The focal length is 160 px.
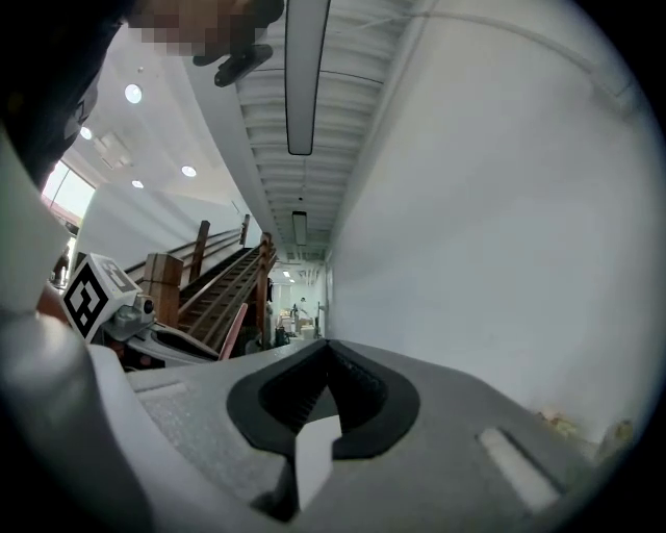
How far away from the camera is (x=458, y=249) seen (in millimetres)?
397

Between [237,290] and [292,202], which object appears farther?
[292,202]

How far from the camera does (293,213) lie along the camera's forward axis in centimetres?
206.4

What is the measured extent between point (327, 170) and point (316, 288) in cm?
268.9

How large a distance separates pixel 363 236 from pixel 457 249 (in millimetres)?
925

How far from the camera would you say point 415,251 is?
619 mm

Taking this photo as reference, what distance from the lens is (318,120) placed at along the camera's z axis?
106.6 cm

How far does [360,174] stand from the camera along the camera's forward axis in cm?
136.2

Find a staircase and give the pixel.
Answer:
[225,286]

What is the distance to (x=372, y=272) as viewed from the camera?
1110mm

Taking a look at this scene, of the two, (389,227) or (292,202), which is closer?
(389,227)

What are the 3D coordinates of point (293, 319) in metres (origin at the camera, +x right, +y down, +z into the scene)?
(-0.798, 1.333, 3.645)

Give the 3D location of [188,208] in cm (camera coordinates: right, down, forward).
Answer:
(-270.6, -109.9, 236.6)

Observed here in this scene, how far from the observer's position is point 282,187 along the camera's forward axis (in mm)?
1957

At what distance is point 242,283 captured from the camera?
7.193 feet

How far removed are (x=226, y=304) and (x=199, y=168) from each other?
2771mm

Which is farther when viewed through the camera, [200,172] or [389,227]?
[200,172]

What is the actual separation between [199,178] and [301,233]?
263.1cm
